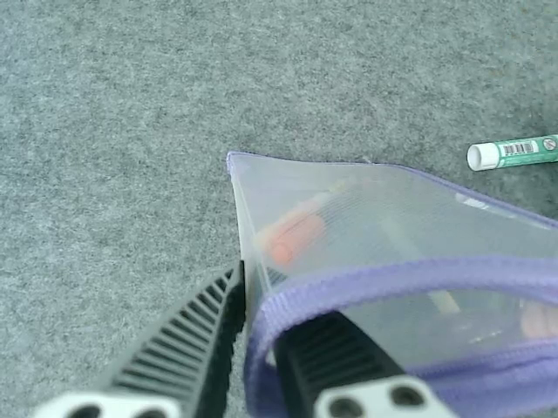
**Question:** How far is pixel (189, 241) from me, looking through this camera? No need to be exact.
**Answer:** 11 in

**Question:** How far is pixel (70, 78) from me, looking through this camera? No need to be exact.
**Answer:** 12 in

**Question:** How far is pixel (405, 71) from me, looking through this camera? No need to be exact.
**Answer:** 13 in

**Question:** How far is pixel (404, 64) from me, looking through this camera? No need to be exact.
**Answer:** 13 in

